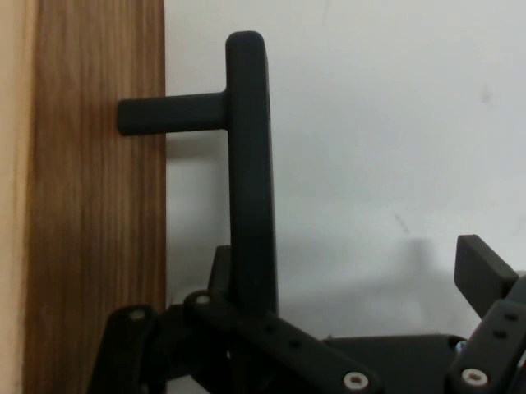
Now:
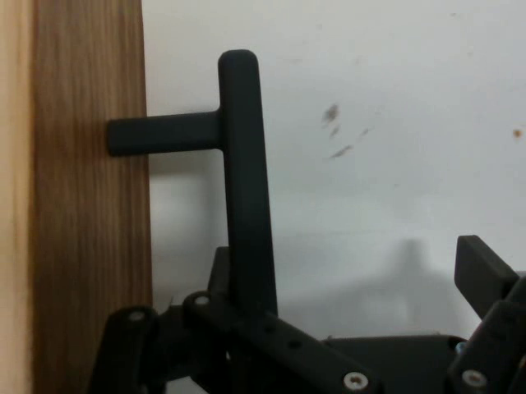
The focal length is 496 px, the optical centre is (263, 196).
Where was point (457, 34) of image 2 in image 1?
out of view
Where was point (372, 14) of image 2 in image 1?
out of view
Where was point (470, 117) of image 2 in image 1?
out of view
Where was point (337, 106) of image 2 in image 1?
out of view
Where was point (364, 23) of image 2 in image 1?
out of view
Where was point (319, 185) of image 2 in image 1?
out of view
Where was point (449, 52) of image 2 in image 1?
out of view
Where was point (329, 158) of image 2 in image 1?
out of view
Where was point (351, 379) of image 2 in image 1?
on the gripper
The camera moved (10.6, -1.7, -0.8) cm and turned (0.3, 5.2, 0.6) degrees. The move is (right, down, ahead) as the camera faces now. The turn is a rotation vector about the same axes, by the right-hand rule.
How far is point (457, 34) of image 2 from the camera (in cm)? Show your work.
Same point in image 1: out of view, so can't triangulate
Estimated depth ≈ 25.1 cm
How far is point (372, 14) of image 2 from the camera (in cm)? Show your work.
Same point in image 1: out of view, so can't triangulate
Estimated depth ≈ 25.7 cm
